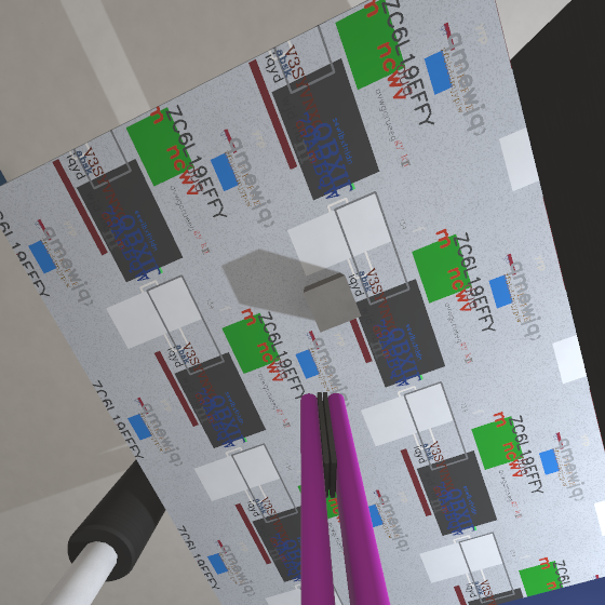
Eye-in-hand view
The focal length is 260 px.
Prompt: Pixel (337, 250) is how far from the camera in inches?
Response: It's 10.9 in away.

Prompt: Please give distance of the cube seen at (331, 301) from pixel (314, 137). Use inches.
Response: They're about 6.5 in apart.

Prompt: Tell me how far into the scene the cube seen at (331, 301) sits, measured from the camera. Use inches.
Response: 9.7 in.

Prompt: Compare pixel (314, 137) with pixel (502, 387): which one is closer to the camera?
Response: Pixel (314, 137) is in front.

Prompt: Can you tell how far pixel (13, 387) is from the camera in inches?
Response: 43.8 in or so.

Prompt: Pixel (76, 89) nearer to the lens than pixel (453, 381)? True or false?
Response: False

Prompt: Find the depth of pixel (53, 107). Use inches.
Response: Around 35.9 in.

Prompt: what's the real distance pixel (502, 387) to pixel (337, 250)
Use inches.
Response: Roughly 9.7 in.

